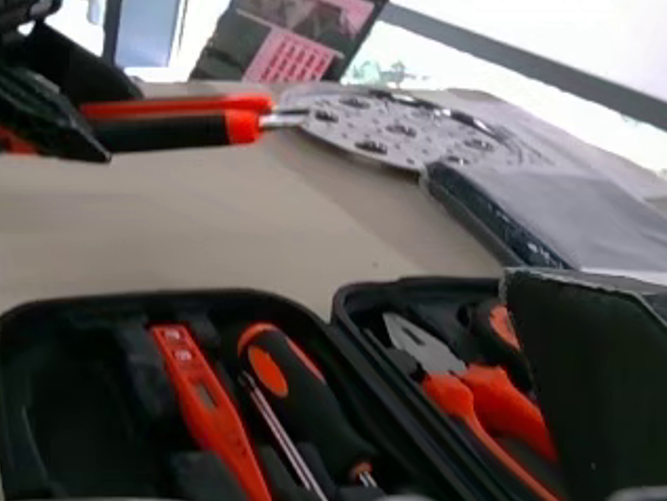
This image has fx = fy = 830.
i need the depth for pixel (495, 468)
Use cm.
roughly 29.5 cm

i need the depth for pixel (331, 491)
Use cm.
roughly 27.7 cm

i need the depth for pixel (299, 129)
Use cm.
roughly 72.2 cm

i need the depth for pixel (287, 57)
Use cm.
roughly 107.1 cm

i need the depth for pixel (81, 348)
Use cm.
roughly 31.9 cm

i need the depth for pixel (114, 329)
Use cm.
roughly 32.2 cm

